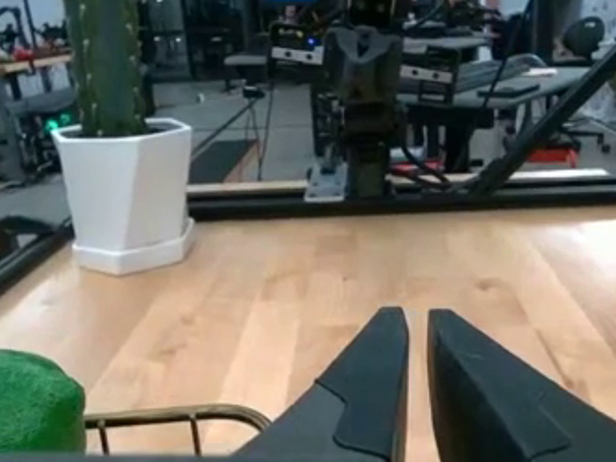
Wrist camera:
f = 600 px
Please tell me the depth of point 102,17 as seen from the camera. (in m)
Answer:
around 0.576m
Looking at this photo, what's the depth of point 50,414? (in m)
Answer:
around 0.156m
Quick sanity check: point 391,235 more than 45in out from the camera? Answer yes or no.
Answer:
no
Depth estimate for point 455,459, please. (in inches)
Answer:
around 3.3in
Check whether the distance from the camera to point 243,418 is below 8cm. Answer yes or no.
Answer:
no
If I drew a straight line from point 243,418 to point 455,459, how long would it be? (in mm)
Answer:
around 114mm
